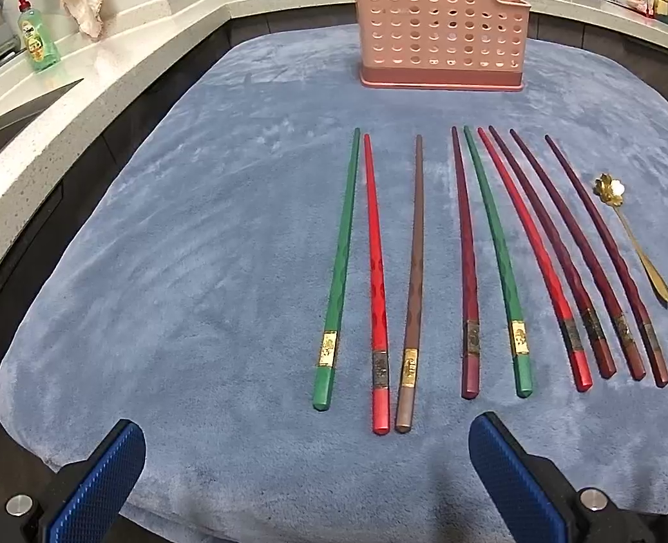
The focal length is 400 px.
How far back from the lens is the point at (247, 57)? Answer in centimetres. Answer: ~52.1 cm
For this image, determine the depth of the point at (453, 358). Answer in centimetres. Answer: ~18.4 cm
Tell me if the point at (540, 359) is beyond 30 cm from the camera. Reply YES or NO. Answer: NO
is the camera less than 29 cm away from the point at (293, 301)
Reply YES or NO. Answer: YES
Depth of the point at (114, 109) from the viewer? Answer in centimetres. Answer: ~39.4 cm
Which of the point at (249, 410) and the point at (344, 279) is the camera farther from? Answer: The point at (344, 279)
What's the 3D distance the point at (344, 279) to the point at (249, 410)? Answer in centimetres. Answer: ~8.8 cm
